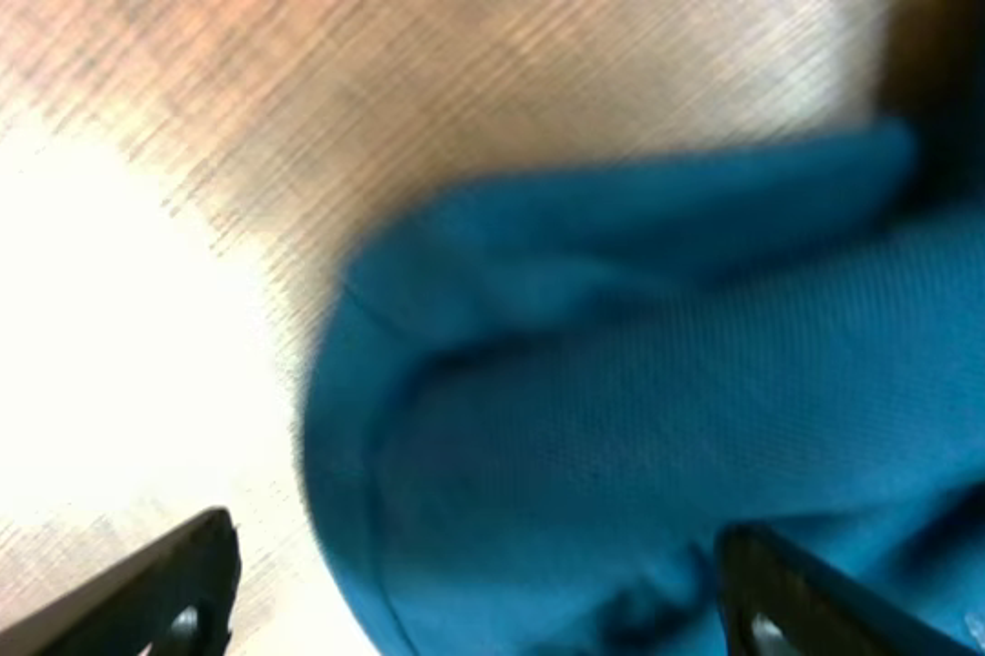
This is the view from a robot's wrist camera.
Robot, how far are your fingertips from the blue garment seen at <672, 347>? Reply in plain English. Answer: The blue garment seen at <672, 347> is located 1.9 in from the end effector's fingertips.
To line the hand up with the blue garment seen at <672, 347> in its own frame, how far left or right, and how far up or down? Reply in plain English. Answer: The sideways and vertical offset from the gripper's axis to the blue garment seen at <672, 347> is 1.4 in to the right and 0.9 in up.
